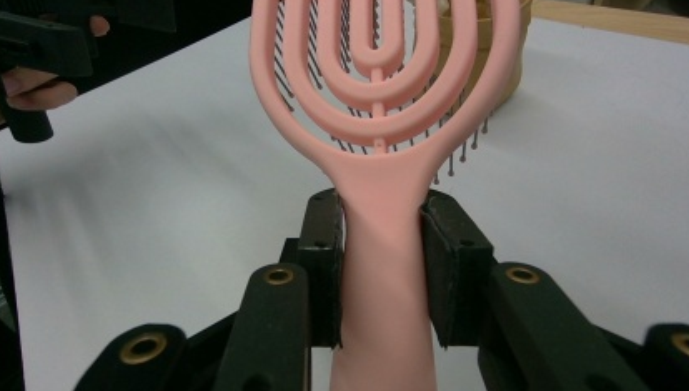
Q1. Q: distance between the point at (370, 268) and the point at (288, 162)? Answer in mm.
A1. 216 millimeters

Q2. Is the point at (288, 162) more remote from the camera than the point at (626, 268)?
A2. yes

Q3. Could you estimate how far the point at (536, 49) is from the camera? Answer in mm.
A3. 329 millimeters

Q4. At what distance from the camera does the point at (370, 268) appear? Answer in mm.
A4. 81 millimeters

